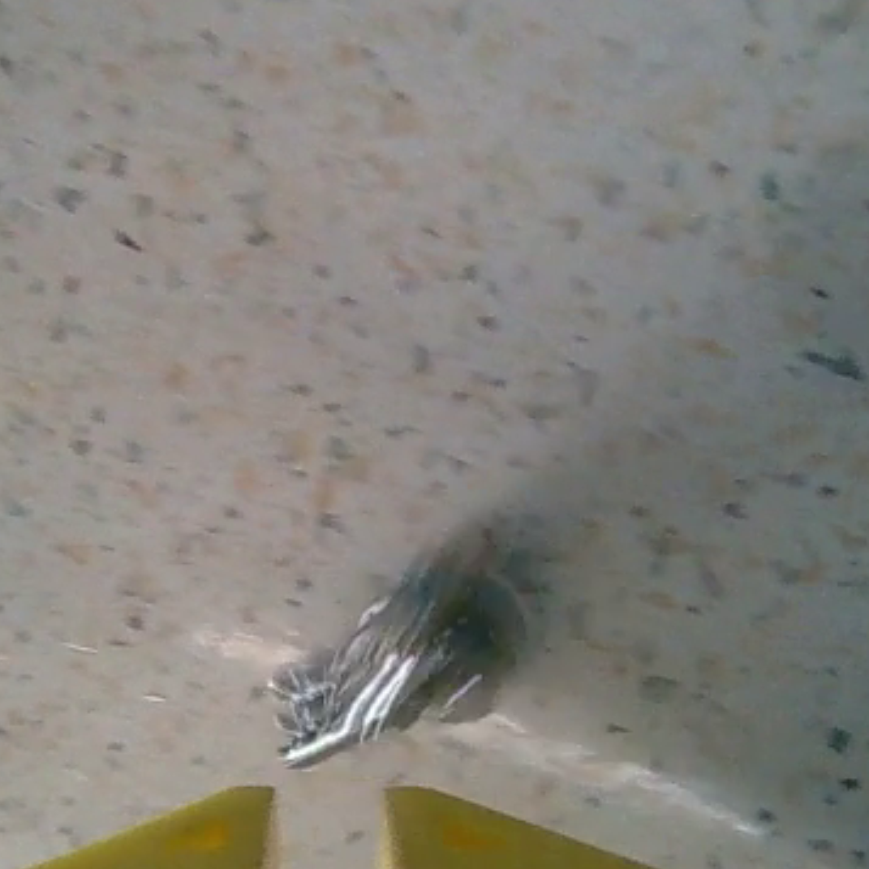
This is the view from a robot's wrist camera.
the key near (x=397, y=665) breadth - 1.5 cm.
